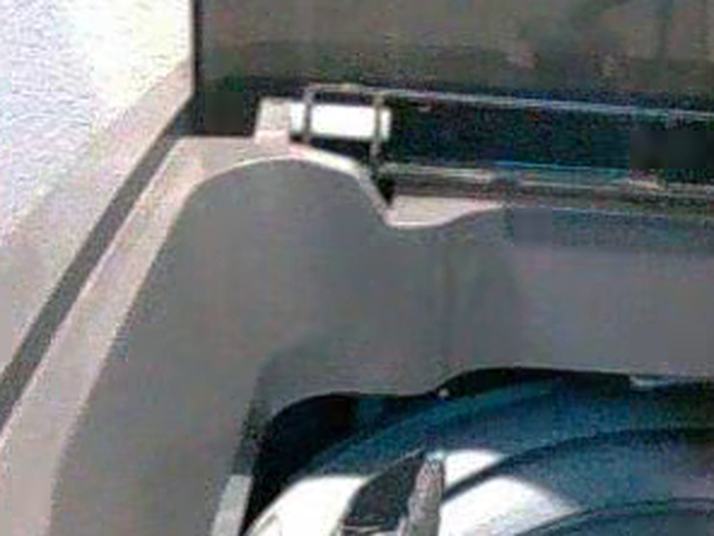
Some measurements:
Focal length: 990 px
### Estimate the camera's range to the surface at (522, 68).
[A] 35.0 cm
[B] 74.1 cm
[A] 35.0 cm

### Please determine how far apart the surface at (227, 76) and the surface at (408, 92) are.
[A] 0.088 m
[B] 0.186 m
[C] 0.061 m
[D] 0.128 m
[C] 0.061 m

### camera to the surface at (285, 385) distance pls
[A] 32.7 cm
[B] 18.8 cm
[A] 32.7 cm

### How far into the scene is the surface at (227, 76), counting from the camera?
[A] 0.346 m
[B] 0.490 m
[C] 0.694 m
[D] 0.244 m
[A] 0.346 m

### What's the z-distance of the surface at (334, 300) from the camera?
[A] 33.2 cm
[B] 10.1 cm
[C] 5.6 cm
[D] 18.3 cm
[A] 33.2 cm

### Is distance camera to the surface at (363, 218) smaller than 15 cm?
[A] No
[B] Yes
[A] No

